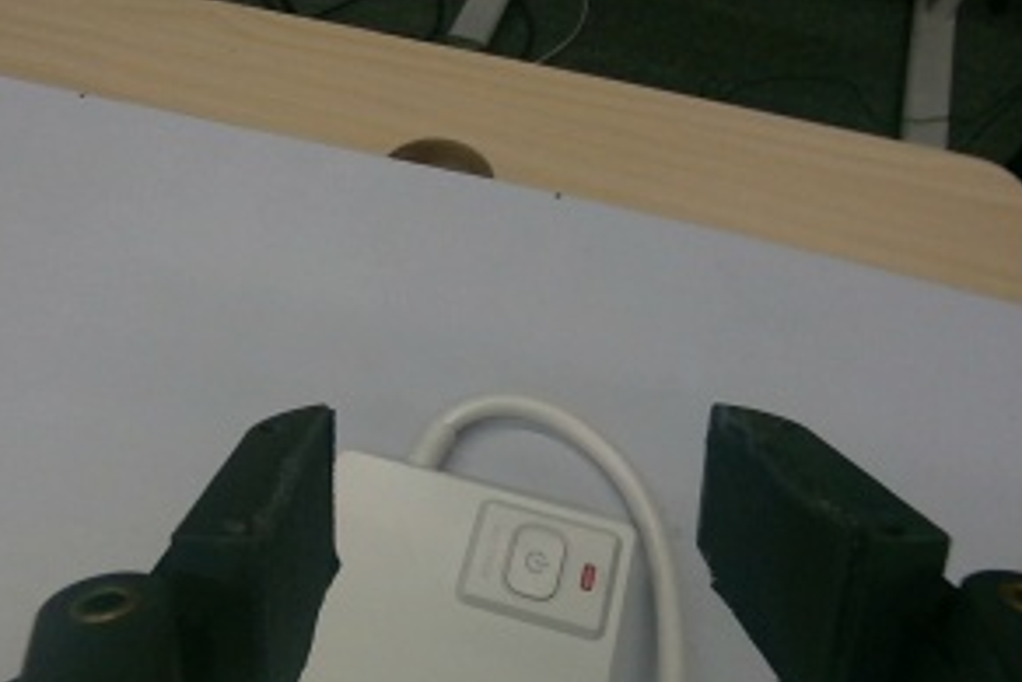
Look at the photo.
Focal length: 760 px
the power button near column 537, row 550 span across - 1.4 cm
